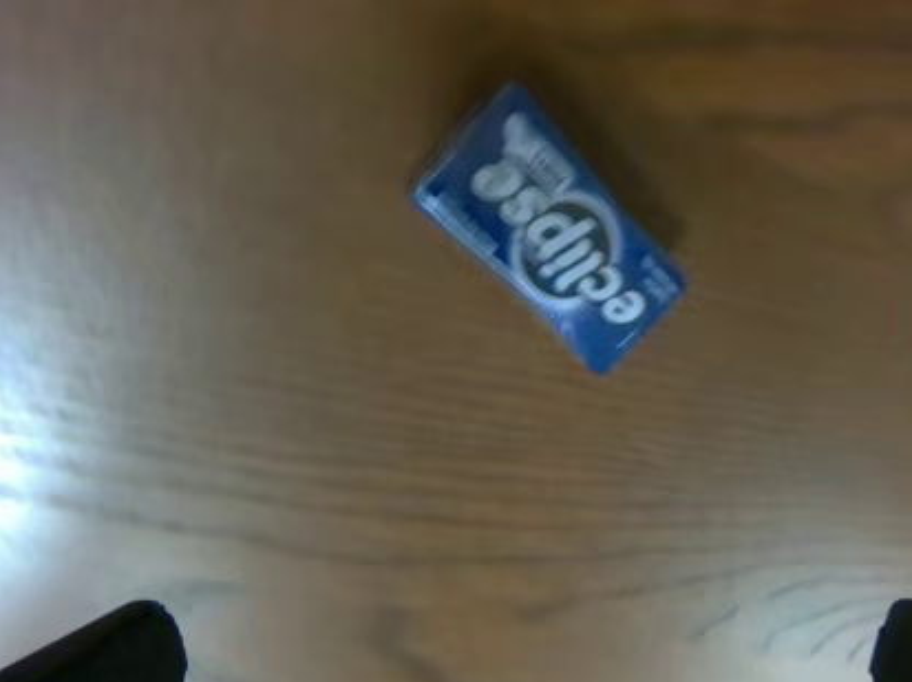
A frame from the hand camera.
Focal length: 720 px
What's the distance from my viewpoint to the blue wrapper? The range from the camera to the blue wrapper is 0.183 m.
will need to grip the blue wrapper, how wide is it For the blue wrapper, the width is 0.036 m.
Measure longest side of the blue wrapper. The estimated length of the blue wrapper is 0.075 m.
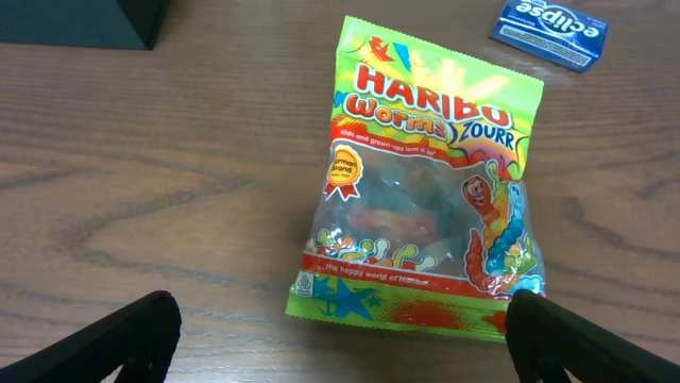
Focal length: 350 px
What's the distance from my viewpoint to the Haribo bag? The range from the camera to the Haribo bag is 0.178 m.
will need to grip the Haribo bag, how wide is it For the Haribo bag, the width is 0.113 m.
